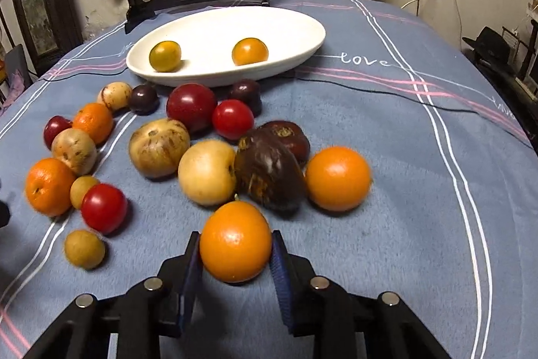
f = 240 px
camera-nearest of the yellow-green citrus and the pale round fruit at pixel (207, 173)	the pale round fruit
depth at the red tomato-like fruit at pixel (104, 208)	12.9 centimeters
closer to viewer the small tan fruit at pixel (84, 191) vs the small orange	the small orange
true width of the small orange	3.2 centimeters
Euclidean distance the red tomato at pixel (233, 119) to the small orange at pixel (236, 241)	9.7 centimeters
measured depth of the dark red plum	17.0 centimeters
